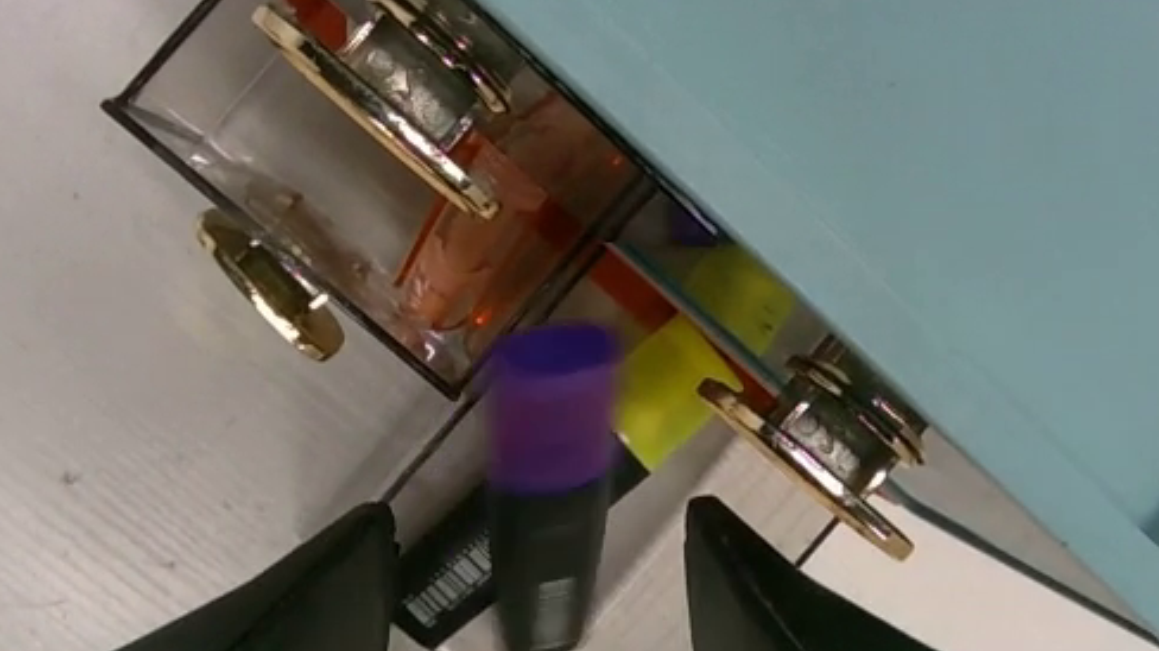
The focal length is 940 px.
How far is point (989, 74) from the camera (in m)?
0.105
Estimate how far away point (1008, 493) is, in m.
0.112
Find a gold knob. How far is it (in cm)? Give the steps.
Location: (300, 314)
Edges: (198, 226), (340, 346)
Span in the image = sqrt((340 - 198)**2 + (346 - 226)**2) = 186 px
True span ~ 3.7 cm
Depth = focal length * true span / span in the image = 940 * 3.7 / 186 = 18.7 cm
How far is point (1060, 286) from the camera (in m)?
0.110
